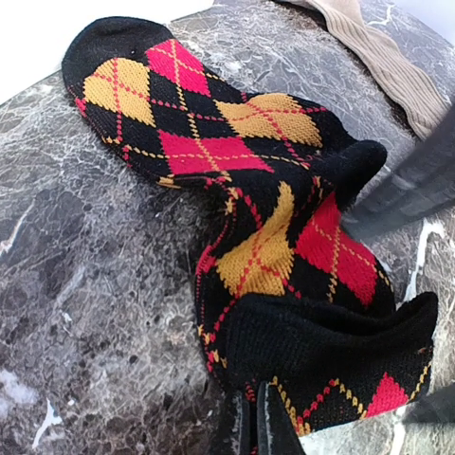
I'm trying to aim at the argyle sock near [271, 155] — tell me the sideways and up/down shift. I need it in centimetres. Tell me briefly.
0.7 cm to the right and 6.3 cm up.
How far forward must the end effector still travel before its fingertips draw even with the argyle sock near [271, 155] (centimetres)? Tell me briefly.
Something like 6.2 cm.
